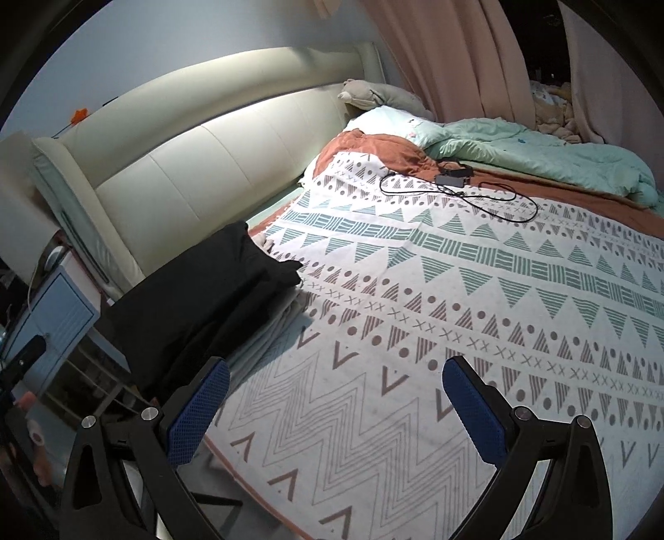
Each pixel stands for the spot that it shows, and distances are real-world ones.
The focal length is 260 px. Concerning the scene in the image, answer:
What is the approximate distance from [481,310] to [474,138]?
0.89 m

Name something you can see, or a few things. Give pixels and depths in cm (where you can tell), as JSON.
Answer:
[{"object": "patterned blanket", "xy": [436, 299], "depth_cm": 40.9}, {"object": "black cable", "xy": [477, 200]}]

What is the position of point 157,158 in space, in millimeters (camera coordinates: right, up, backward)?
(-572, 415, -610)

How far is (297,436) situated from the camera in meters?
0.29

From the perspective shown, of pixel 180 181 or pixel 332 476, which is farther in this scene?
pixel 180 181

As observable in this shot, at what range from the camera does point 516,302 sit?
1.137 ft

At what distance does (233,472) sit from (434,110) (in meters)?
1.81

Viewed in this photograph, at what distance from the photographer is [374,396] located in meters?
0.31

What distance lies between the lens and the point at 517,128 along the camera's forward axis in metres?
0.83

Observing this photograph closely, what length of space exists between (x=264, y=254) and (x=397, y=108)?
1.13 metres

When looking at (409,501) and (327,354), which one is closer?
(409,501)

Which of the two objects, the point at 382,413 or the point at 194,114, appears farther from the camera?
the point at 194,114

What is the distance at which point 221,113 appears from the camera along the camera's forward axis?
73.7 centimetres

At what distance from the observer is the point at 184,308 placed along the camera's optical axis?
0.36m

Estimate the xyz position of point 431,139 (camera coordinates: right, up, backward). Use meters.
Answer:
(0.382, 0.578, -0.836)

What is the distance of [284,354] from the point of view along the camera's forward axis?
15.71 inches

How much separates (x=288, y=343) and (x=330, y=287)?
0.14m

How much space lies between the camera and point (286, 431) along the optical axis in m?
0.30
